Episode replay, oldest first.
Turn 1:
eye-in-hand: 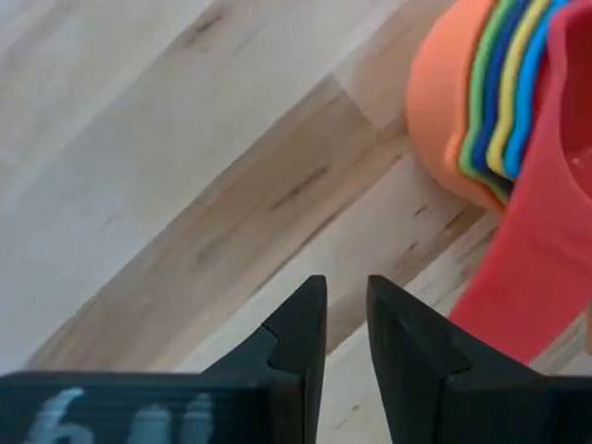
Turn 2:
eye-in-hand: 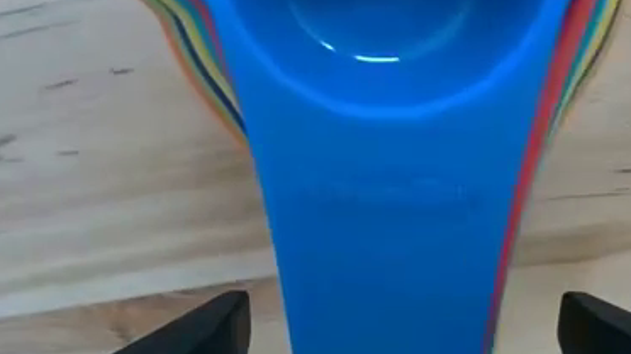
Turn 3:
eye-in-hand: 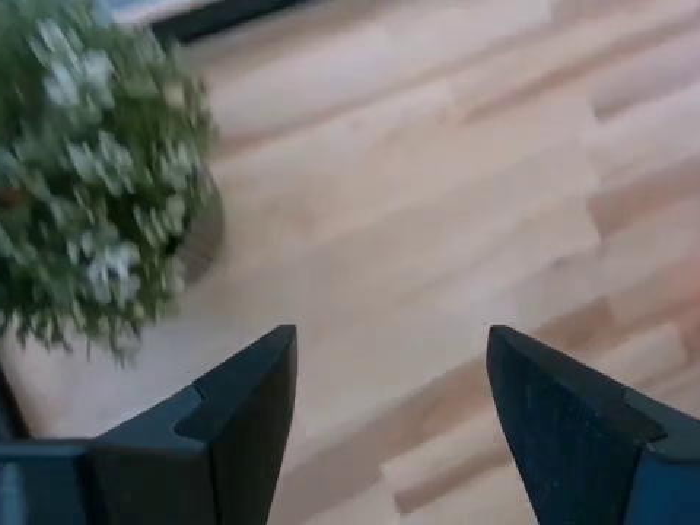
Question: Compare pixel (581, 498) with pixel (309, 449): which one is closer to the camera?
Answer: Pixel (581, 498).

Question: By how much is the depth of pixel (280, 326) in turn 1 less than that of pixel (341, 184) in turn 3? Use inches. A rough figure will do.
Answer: 12 inches.

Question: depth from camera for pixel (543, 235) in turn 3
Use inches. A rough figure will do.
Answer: 16 inches.

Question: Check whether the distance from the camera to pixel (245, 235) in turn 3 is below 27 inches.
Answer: Yes.

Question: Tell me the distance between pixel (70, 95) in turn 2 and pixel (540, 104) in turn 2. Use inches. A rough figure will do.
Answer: 5 inches.

